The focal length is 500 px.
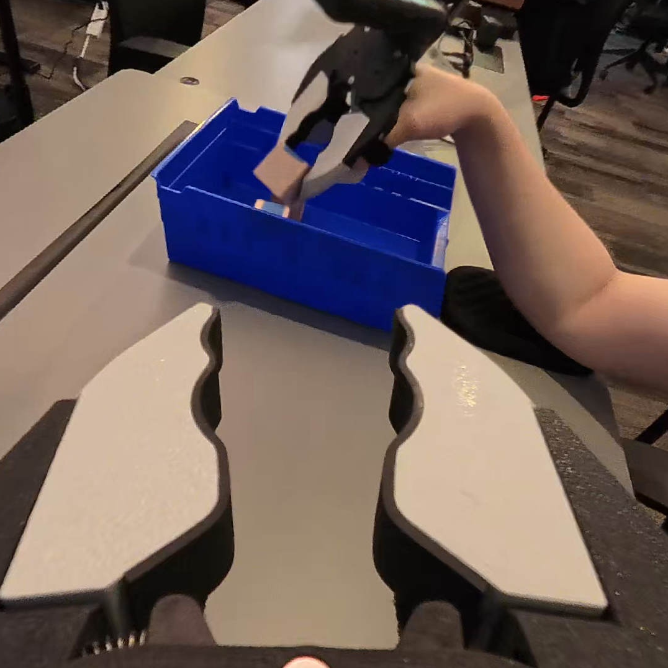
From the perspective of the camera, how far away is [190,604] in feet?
0.193

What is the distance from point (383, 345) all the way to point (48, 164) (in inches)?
18.07

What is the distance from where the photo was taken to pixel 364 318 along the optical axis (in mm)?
514

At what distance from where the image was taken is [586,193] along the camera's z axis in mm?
2661

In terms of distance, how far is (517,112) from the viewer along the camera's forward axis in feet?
3.919

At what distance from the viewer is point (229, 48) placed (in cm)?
108.1

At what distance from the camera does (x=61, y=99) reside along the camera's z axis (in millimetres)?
2116

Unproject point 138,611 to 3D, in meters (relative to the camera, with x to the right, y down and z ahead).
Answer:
(-0.025, 0.036, 0.063)

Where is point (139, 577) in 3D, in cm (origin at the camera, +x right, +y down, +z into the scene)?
(-2.5, 3.1, 6.2)

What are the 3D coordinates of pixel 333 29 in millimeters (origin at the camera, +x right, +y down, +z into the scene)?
(-5, -801, 1332)

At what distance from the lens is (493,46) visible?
153.0cm

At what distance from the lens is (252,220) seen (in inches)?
17.88

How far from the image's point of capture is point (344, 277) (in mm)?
479
